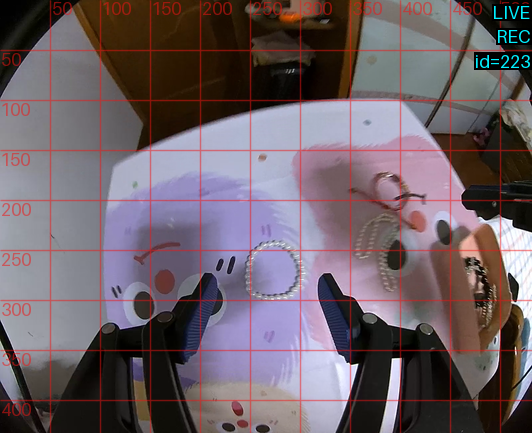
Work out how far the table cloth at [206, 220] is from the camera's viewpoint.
270 millimeters
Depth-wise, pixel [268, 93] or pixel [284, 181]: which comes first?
pixel [284, 181]
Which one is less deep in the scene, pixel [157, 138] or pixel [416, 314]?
pixel [416, 314]
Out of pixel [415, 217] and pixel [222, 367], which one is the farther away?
pixel [415, 217]
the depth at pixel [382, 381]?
39 millimeters
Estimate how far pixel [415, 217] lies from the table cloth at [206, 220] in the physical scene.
302 millimeters
